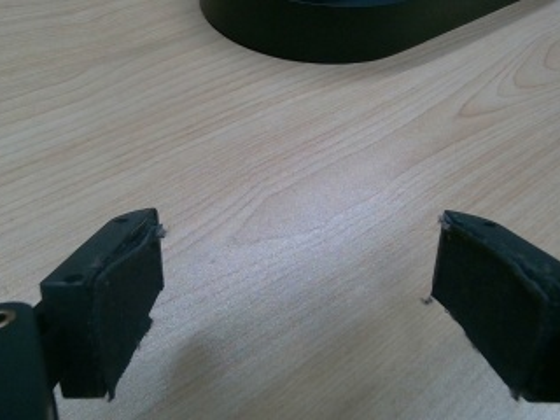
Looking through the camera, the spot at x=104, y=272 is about 68 millimeters away.
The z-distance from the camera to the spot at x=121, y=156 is 159 millimeters.
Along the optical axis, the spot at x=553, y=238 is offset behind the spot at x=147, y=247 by 67 millimeters.
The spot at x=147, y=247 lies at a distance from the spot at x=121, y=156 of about 90 millimeters.
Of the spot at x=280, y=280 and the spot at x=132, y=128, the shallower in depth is the spot at x=280, y=280.
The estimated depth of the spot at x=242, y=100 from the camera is 185 millimeters.
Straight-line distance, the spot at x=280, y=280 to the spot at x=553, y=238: 108 millimeters.
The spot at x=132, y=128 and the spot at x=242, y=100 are 54 millimeters apart.
